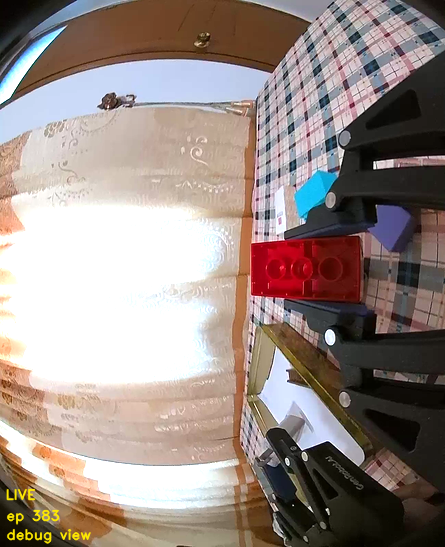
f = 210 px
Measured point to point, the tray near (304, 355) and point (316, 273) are 20.5 cm apart.
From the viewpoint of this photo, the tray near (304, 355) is 26.1 cm away.
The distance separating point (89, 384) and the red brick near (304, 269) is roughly 64.2 cm.
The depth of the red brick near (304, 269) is 10.6 cm.
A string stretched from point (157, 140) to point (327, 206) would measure 51.3 cm.
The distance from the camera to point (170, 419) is 51.7 cm.
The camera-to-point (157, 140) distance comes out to 42.1 cm.
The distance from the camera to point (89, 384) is 42.6 cm.
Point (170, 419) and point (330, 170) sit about 74.2 cm from each other.
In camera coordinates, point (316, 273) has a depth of 10.0 cm.
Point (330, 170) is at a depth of 24.4 cm.
